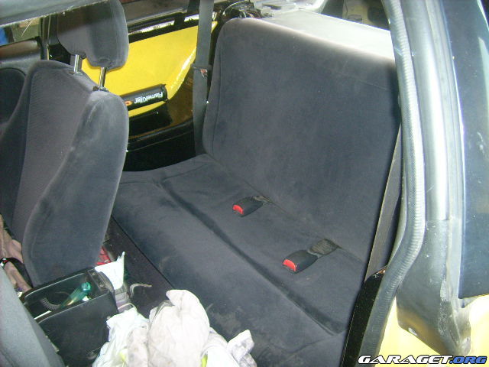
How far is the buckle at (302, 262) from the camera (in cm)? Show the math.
Edges: (282, 264), (318, 257)
Physical size ≈ 9.4 cm
Size in pixels = sqrt((318 - 282)^2 + (264 - 257)^2) = 37 px
Focal length ≈ 490 px
Distance = focal length * physical size / size in pixels = 490 * 9.4 / 37 = 124.5 cm
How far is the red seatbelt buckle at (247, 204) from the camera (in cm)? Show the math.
Edges: (234, 212), (263, 197)
Physical size ≈ 9.8 cm
Size in pixels = sqrt((263 - 234)^2 + (212 - 197)^2) = 33 px
Distance = focal length * physical size / size in pixels = 490 * 9.8 / 33 = 145.5 cm
